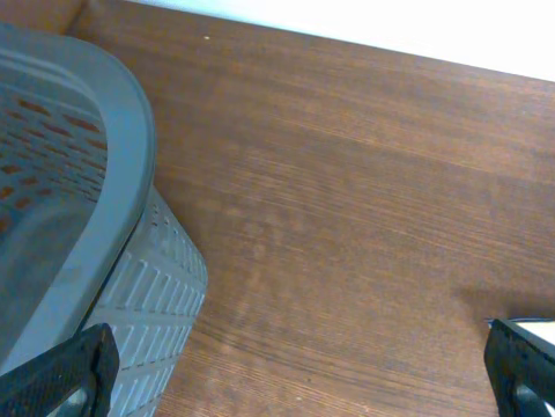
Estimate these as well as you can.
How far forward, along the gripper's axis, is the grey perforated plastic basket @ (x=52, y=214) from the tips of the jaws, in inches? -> It's 11.8 inches.
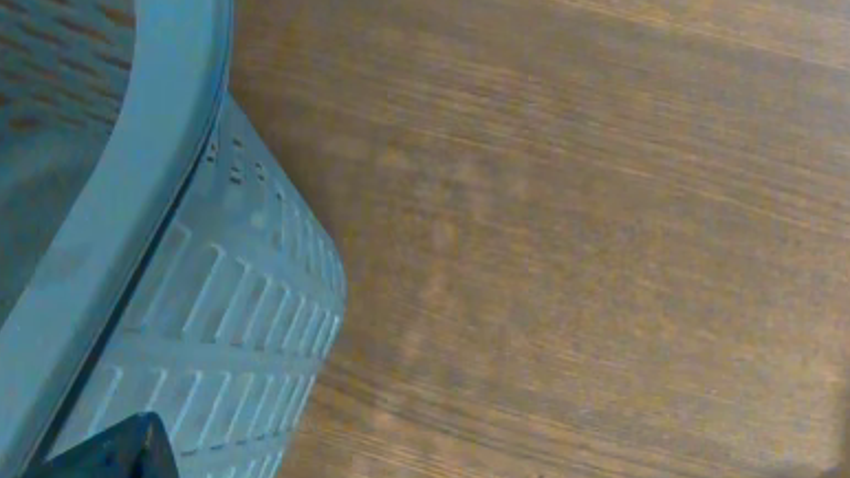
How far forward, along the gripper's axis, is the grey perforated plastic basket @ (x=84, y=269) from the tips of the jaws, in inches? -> It's 1.6 inches.
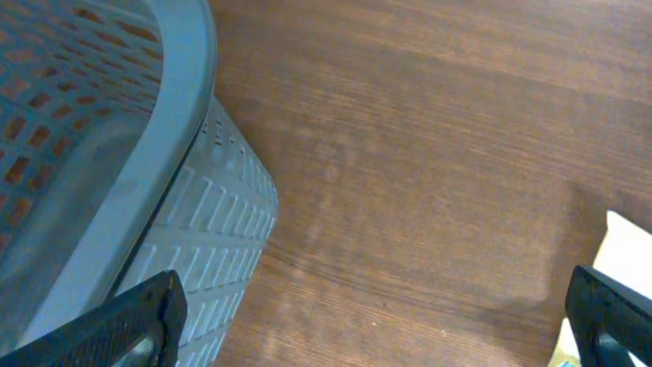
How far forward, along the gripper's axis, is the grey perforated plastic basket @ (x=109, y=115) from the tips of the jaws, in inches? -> It's 12.3 inches.
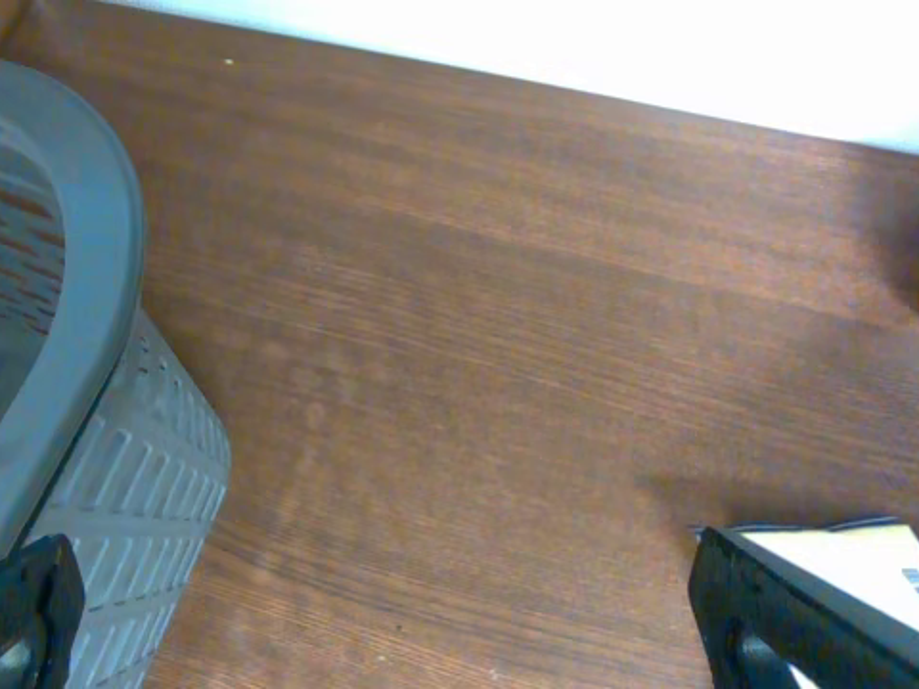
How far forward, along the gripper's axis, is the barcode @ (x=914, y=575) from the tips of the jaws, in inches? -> It's 7.4 inches.
